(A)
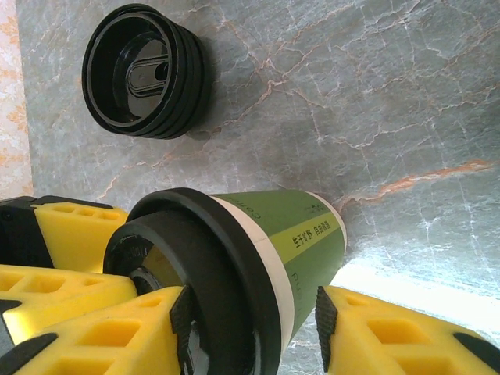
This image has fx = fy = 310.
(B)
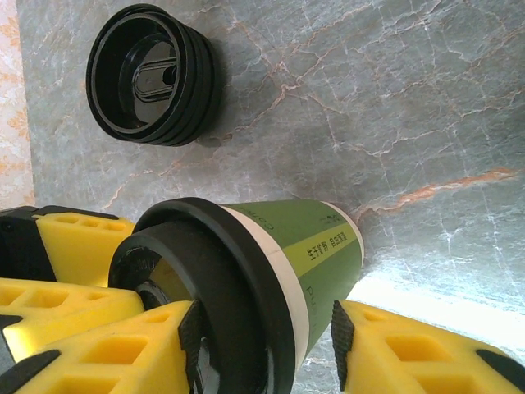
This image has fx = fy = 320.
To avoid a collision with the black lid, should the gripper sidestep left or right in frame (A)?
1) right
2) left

1)

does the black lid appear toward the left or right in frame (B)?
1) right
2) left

2)

